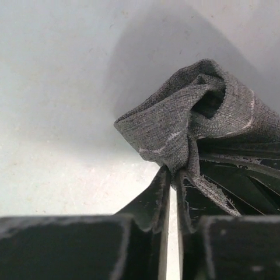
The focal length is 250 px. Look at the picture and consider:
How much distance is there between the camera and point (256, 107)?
11.7cm

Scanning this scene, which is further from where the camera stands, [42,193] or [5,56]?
[42,193]

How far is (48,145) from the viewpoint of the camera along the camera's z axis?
0.15 meters

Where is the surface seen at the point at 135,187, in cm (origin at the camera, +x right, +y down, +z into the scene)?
(-0.2, 3.1, 16.6)

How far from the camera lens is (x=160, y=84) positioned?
0.14 m

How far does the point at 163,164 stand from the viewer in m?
0.13

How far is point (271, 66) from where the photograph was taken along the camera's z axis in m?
0.15

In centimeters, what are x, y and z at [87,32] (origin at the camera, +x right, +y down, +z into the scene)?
(-2.5, -5.2, 12.7)

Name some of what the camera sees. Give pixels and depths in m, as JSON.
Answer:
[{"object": "napkin", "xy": [191, 117], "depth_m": 0.119}]

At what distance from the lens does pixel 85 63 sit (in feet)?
0.43

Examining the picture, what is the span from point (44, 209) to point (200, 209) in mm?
114

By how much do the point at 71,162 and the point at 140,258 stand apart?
0.12 m

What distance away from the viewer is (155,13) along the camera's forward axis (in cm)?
12.8

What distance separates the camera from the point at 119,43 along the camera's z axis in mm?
131

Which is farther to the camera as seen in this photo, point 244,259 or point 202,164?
point 202,164

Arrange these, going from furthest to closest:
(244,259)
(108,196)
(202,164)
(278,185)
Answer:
(108,196), (202,164), (278,185), (244,259)

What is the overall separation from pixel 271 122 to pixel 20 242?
0.13 metres

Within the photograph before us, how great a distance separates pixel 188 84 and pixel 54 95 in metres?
0.07
